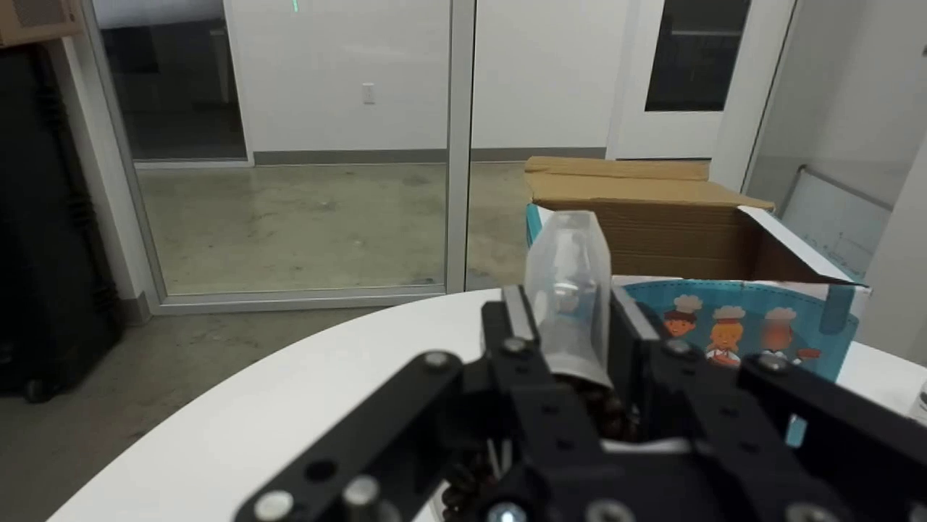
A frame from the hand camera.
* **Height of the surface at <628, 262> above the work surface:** 8.7 cm
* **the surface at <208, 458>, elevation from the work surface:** 0.0 cm
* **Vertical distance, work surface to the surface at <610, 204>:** 15.1 cm
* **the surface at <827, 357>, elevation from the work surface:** 10.1 cm
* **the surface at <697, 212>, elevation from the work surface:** 14.5 cm
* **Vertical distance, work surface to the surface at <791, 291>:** 15.3 cm
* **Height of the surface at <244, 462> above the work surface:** 0.0 cm
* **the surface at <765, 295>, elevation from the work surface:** 14.9 cm
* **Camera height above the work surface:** 35.3 cm
